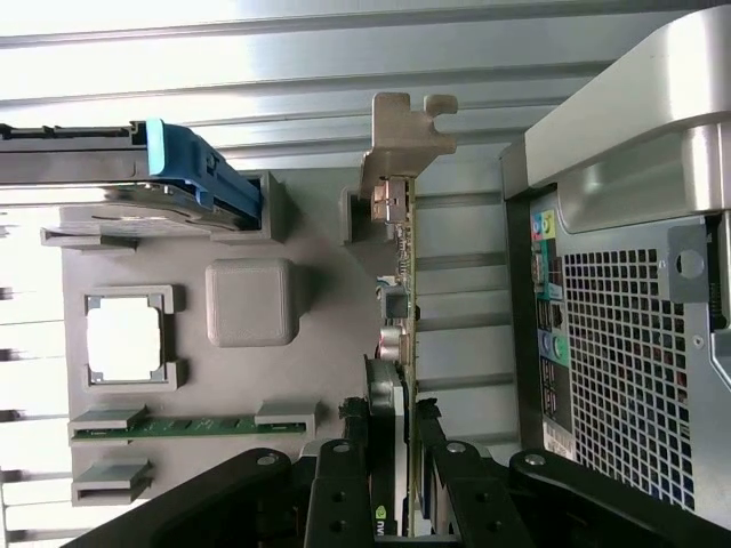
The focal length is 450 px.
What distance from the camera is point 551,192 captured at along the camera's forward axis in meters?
0.245

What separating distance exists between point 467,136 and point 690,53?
168 millimetres

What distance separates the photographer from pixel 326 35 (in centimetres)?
28.9

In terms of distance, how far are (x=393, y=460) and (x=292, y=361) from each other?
0.159 metres

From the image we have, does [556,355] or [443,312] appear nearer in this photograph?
[556,355]

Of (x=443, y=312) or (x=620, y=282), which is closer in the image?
(x=620, y=282)

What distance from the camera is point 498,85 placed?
0.954 ft

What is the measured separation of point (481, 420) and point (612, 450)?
9.7 cm

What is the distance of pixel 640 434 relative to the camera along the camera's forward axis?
181 millimetres

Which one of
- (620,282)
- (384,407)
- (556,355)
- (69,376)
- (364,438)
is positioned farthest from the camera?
(69,376)

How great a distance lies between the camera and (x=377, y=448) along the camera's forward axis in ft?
0.460

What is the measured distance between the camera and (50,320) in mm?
291

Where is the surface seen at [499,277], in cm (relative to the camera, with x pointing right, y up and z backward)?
(8.8, 0.1, -29.3)

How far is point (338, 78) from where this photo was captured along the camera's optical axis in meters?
0.289

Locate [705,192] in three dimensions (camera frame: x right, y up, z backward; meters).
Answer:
(0.103, 0.026, -0.134)

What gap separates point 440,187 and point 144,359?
212 mm

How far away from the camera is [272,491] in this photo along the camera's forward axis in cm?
9.6

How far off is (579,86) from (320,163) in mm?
177

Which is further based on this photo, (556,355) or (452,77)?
(452,77)

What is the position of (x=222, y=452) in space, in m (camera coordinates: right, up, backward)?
(-0.092, -0.112, -0.288)

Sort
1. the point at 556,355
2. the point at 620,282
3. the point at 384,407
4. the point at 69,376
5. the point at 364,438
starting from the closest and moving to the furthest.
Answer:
the point at 364,438
the point at 384,407
the point at 620,282
the point at 556,355
the point at 69,376

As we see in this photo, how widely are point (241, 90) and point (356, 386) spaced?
0.673ft

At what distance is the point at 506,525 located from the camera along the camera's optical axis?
0.245 feet
